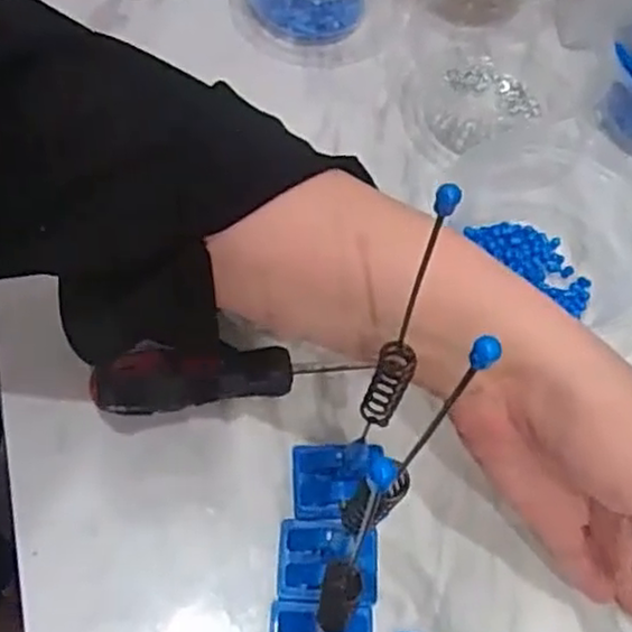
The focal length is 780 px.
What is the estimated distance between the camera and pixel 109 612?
349 mm

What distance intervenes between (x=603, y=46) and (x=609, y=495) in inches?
14.19

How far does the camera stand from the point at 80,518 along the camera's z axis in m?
0.364

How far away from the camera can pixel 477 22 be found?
0.533 meters

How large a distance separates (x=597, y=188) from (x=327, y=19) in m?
0.203

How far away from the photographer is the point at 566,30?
51.1 cm

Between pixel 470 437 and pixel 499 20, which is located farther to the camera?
pixel 499 20

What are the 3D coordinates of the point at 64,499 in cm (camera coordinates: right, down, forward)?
(-11.8, 8.5, 36.6)

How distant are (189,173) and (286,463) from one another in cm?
15.1

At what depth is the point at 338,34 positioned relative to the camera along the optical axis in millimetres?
510

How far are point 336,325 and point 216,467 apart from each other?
0.418 feet

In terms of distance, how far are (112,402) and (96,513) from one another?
52 mm

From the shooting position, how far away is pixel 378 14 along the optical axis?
0.524 m

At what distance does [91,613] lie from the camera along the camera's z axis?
34.8 cm

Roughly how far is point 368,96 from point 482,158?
83mm

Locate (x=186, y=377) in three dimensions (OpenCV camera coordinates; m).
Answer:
(-0.061, 0.028, 0.365)

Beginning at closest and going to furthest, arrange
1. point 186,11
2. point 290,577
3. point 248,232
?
point 248,232 < point 290,577 < point 186,11

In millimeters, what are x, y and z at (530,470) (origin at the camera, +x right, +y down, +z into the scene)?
(79, 56, 297)

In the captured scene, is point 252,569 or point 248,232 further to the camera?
point 252,569

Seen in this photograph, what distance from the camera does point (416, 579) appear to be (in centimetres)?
36.5

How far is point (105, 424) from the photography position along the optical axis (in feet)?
1.254

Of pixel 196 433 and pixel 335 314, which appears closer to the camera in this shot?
pixel 335 314

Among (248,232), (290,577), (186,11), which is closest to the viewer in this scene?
(248,232)
